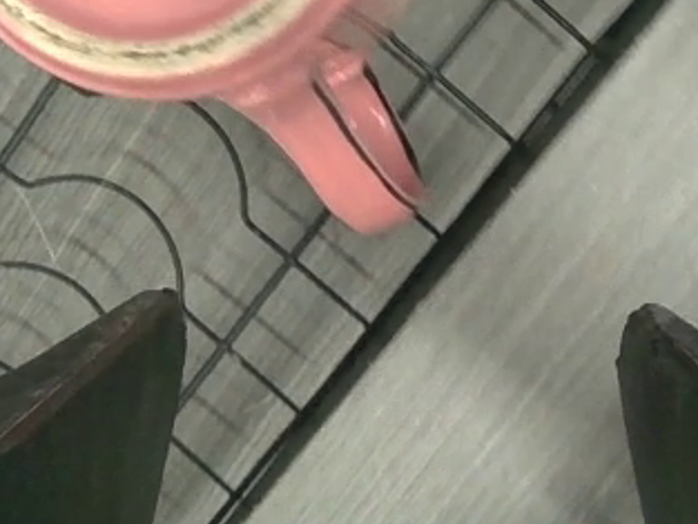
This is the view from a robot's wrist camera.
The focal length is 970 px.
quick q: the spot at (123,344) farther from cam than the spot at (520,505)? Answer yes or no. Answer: no
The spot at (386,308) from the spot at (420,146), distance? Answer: ~5.3 cm
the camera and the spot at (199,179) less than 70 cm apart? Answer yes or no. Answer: yes
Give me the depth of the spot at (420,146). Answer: ~30.5 cm
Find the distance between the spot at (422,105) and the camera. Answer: ~30.0 cm
